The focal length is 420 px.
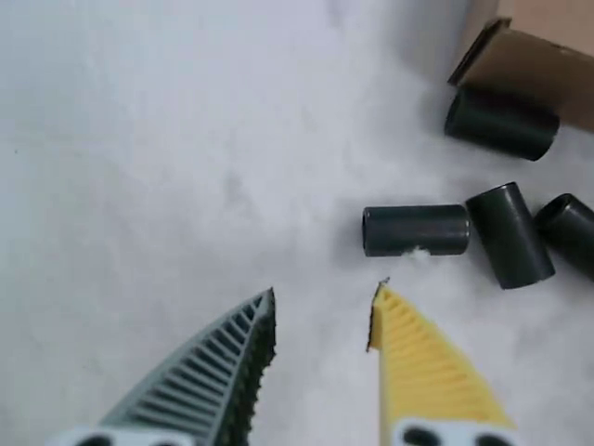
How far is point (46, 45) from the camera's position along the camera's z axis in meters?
0.172

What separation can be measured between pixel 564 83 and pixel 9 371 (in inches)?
8.64

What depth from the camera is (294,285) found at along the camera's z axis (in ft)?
0.512

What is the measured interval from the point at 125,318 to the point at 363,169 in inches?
4.16

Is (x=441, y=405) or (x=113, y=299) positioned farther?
(x=113, y=299)

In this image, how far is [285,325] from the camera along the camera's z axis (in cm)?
15.5

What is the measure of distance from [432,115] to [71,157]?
0.141 meters

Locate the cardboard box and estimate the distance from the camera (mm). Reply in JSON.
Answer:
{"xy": [529, 65], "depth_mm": 133}

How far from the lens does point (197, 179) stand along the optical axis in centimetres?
16.2

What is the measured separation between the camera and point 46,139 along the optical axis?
0.548 feet

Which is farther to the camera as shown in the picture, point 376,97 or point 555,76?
point 376,97

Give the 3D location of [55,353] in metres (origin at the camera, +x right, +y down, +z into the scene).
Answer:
(-0.090, 0.048, 0.157)

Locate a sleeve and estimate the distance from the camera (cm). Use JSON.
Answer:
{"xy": [415, 230], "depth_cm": 14.2}

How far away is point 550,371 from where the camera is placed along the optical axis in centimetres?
14.9

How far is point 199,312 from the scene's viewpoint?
6.15 inches

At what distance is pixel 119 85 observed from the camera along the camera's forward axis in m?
0.168

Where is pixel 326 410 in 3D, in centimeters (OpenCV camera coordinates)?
(1.0, 6.7, 15.1)

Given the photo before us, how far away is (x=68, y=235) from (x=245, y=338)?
98 mm
